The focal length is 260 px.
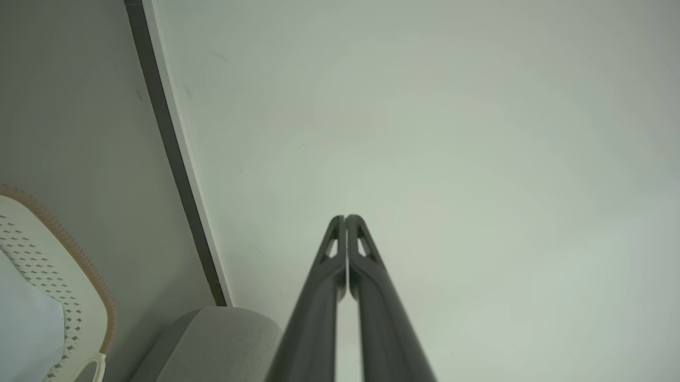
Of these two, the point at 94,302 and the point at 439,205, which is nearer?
the point at 94,302

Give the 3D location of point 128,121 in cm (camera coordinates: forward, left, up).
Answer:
(57.5, 48.6, 18.5)

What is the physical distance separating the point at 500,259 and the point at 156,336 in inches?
40.99

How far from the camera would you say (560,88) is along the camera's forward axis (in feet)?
1.912

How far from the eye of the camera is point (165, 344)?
61.1 cm

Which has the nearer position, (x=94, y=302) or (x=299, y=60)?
(x=94, y=302)

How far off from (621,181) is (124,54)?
4.238 feet

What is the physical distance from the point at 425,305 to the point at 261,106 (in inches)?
33.83

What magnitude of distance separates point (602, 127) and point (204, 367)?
3.624 feet

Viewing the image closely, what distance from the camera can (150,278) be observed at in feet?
2.148

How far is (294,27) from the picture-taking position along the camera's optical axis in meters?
0.552

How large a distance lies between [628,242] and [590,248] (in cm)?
11.8

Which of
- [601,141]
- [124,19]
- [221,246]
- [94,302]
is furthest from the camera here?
[221,246]

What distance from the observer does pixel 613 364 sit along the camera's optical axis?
1.082m

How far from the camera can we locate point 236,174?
0.728 metres

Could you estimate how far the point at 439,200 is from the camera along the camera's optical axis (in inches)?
29.08

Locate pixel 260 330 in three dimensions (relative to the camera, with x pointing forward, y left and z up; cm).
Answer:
(65.9, 20.6, -33.2)

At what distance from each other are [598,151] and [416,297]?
682mm

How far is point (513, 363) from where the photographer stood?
3.610ft

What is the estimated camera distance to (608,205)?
0.715 m

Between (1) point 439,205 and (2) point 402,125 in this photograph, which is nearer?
(2) point 402,125

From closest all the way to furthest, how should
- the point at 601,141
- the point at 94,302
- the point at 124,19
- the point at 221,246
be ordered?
1. the point at 94,302
2. the point at 124,19
3. the point at 601,141
4. the point at 221,246

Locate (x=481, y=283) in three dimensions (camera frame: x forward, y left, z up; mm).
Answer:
(880, -483, -279)
